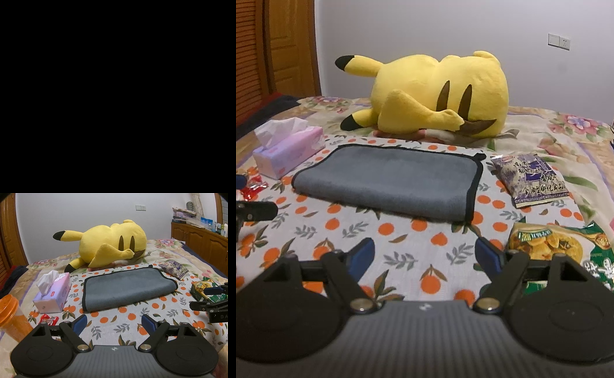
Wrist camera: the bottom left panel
estimated depth of the folded towel located at 125,288: 323 mm
foreground pick, the spot at pixel 197,245 vs the spot at pixel 166,326: the spot at pixel 166,326
distance the folded towel located at 125,288 to the spot at pixel 70,309: 177 mm
the spot at pixel 70,309 distance from viewpoint: 288 mm
depth of the spot at pixel 127,301: 286 mm
estimated depth of the spot at pixel 35,245: 1205 mm
